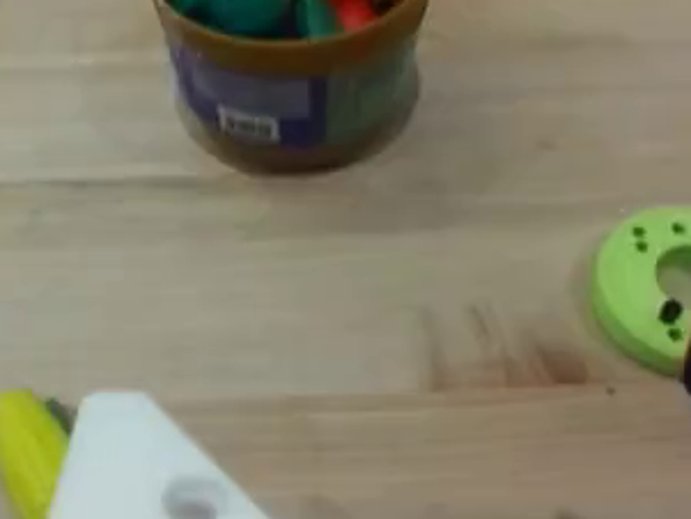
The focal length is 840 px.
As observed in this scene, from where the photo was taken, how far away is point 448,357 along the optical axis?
15.47 inches

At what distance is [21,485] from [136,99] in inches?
9.72

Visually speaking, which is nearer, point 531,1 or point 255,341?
point 255,341

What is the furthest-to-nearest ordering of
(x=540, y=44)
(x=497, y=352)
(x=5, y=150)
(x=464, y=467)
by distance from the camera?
(x=540, y=44)
(x=5, y=150)
(x=497, y=352)
(x=464, y=467)

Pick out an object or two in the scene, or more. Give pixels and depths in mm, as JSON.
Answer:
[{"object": "yellow-green vegetable", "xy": [24, 460], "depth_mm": 333}]

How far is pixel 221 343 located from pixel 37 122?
0.188 m

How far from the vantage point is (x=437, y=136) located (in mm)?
474

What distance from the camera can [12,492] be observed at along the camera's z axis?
33.3 cm

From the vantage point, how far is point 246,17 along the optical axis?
405mm

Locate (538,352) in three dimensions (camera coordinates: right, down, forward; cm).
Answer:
(9.0, 4.4, 39.5)

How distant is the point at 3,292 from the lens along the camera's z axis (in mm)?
412

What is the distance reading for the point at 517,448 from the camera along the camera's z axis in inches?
14.44

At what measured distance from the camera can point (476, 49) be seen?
517 mm

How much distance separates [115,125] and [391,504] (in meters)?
0.269

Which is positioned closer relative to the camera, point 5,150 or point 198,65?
point 198,65

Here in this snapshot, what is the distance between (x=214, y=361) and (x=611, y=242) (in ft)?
0.651

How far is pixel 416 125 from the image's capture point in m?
0.481

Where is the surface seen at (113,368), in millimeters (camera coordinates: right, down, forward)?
(-110, 52, 388)
